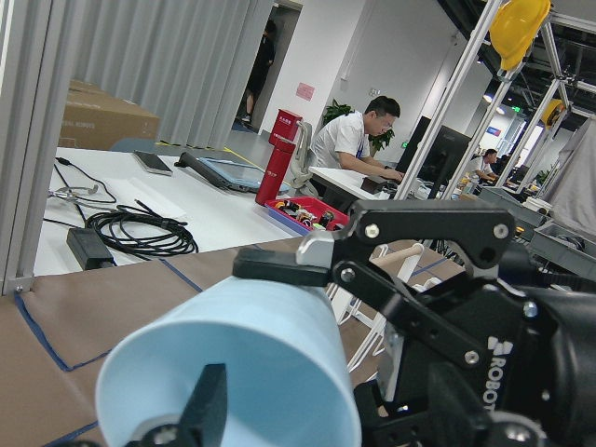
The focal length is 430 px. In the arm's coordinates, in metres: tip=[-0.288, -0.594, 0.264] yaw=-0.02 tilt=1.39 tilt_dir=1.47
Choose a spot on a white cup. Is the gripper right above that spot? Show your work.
White cup: at (272, 331)
Spot straight below the gripper: below the picture
Error right in the picture ≈ -0.031 m
Error up in the picture ≈ -0.018 m, after correcting for the viewing angle (in raw pixels, the point is above the landing spot)
Picture right, in the arm's axes = (cos(yaw), sin(yaw)) = (cos(-0.02), sin(-0.02)) = (1.000, -0.020)
Picture up, in the arm's axes = (-sin(yaw), cos(yaw)) = (0.020, 1.000)
Move = error right × picture right + error up × picture up = -0.031 × (1.000, -0.020) + (-0.018) × (0.020, 1.000) = (-0.031, -0.017) m
New position = tip + move = (-0.288, -0.594) + (-0.031, -0.017) = (-0.319, -0.611) m
Length of the move = √((-0.031)² + (-0.017)²) = 0.035 m
Lined up (within 0.02 m)? 0.035 ≥ 0.02, so no
